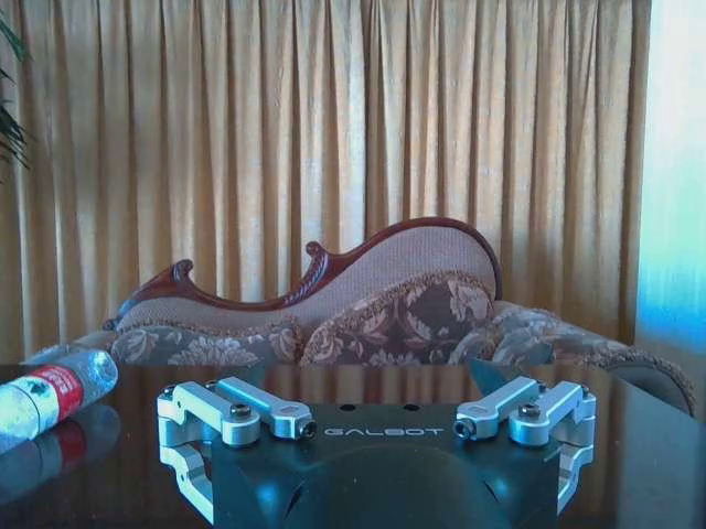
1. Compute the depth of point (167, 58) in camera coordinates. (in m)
about 2.278 m
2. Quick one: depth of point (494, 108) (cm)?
about 237.5 cm
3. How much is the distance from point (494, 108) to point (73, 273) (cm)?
about 248.9 cm
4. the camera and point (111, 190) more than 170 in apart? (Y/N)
N
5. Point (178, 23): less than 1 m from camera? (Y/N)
N
